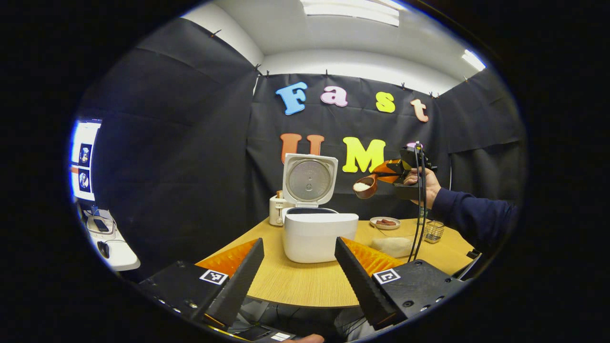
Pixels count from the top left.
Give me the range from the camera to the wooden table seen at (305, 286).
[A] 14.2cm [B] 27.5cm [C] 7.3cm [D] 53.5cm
B

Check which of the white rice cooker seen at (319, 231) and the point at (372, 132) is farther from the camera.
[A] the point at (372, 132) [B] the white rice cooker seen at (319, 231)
A

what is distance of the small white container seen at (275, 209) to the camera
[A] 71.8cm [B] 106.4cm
A

